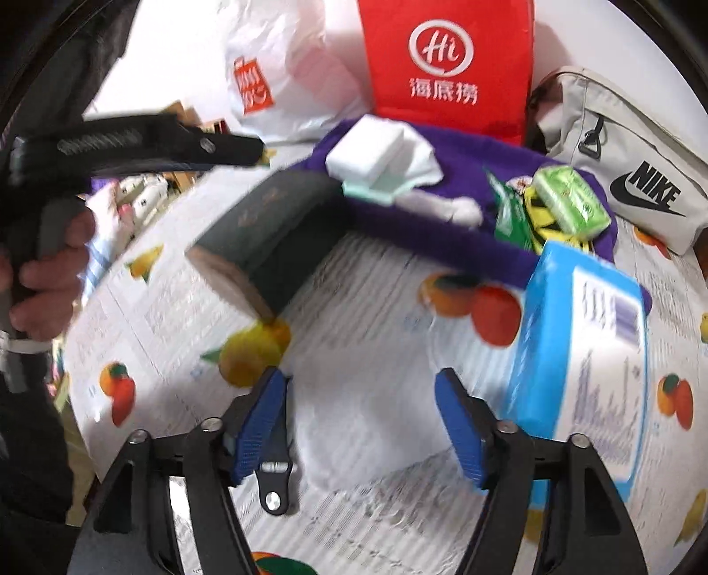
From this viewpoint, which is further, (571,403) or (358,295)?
(358,295)

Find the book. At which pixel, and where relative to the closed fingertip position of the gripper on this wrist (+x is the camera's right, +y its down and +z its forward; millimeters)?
[265,230], offset (-65, -84, 44)

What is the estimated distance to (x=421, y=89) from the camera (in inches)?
11.18

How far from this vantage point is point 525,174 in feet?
0.891

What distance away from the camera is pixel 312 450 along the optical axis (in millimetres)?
147

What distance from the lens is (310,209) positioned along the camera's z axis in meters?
0.189

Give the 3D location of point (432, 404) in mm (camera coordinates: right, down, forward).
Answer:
(45, 64, 156)

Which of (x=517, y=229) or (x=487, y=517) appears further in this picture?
(x=517, y=229)

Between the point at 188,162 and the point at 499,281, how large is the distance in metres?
0.218

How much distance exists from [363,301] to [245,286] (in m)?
0.088

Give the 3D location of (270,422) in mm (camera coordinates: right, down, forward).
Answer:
(-32, 44, 88)

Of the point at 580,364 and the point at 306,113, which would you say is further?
the point at 306,113

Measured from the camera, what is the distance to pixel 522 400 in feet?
0.343

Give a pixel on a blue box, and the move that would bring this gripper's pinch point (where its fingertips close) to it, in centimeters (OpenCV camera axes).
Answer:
[580, 354], offset (10.7, -1.0, -2.9)

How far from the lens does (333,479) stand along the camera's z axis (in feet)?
0.444

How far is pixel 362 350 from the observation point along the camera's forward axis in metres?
0.183

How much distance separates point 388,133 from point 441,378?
0.811 feet

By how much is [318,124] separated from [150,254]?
312 mm

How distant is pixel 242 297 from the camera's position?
0.563 ft
